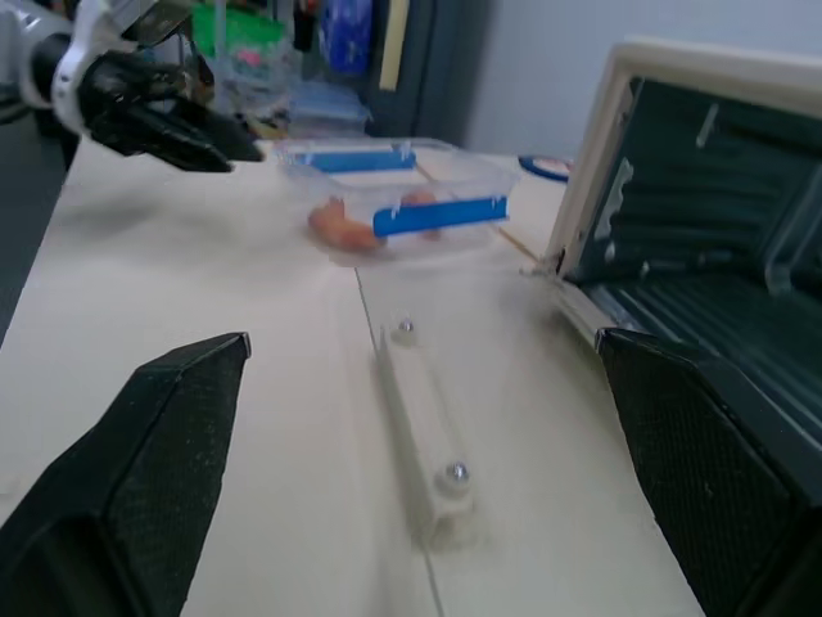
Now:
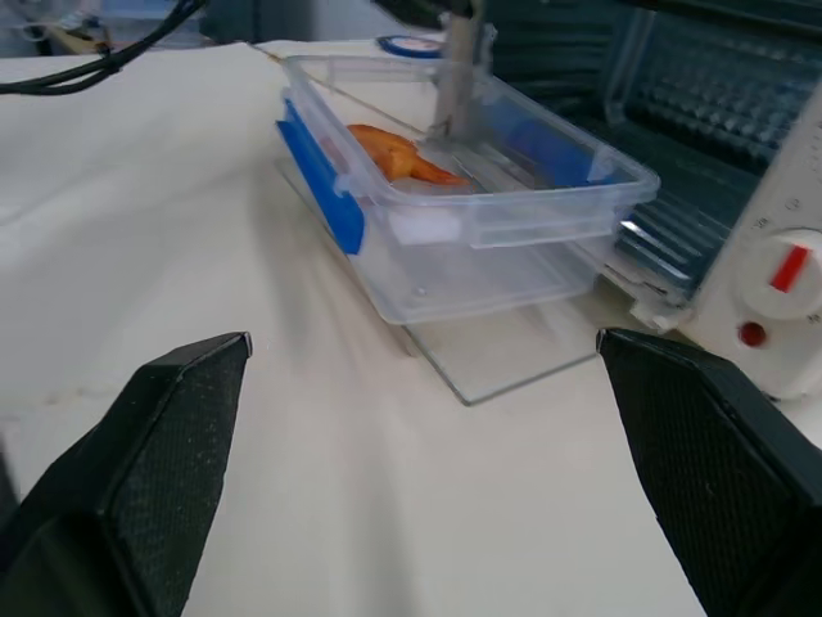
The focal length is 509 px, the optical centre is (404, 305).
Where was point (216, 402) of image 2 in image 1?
on the gripper
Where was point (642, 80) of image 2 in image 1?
[821, 245]
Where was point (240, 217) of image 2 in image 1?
[305, 320]
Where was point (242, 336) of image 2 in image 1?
on the gripper
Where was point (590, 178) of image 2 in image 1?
hidden
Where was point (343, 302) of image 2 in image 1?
[372, 452]
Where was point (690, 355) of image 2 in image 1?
on the gripper
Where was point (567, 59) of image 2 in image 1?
[721, 209]
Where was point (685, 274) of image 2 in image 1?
out of view
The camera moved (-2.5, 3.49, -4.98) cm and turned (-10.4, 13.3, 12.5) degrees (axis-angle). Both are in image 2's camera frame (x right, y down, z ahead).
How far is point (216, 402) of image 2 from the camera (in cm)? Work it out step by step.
Same point in image 1: it moves with the camera, so can't triangulate
Estimated depth ≈ 8.4 cm
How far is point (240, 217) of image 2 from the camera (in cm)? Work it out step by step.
Same point in image 1: (305, 320)
Lens distortion: small
Without the rotation = (305, 320) rotated by (10.4, -13.3, -12.5) degrees = (169, 262)
Disparity in x = 169 - 240 = -71 px
Pixels from centre = 169 - 404 = -235 px
Depth = (focal length × move right - pixels from centre × move ahead) / disparity = (509 × (-2.5) - (-235) × (-4.98)) / (-71) = (-1272.5 - 1170.3) / (-71) = -2442.8 / (-71) = 34.4 cm
